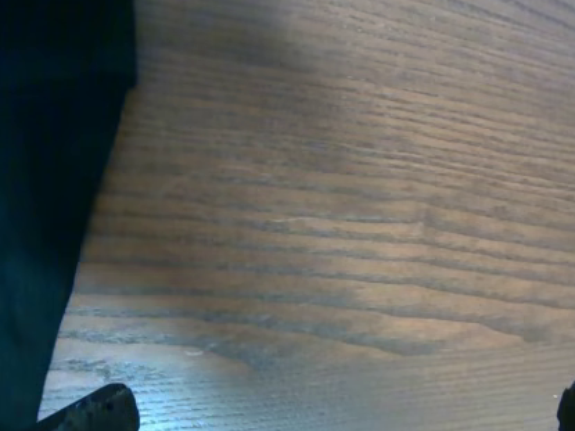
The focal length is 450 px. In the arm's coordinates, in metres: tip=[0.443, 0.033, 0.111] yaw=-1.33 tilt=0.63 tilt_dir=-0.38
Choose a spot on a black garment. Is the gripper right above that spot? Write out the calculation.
Black garment: pixel (18, 74)
Spot straight below the gripper: (244, 328)
Offset right in the picture ≈ -0.089 m
Offset up in the picture ≈ 0.101 m
Picture right, in the arm's axes = (cos(yaw), sin(yaw)) = (cos(-1.33), sin(-1.33)) = (0.238, -0.971)
Picture up, in the arm's axes = (-sin(yaw), cos(yaw)) = (0.971, 0.238)
Move = offset right * picture right + offset up * picture up = -0.089 * (0.238, -0.971) + 0.101 * (0.971, 0.238) = (0.077, 0.110) m
Goal = tip + move = (0.443, 0.033) + (0.077, 0.110) = (0.520, 0.143) m
Distance to move = sqrt(0.077^2 + 0.110^2) = 0.134 m
Lined up (within 0.02 m)? 0.134 >= 0.02, so no
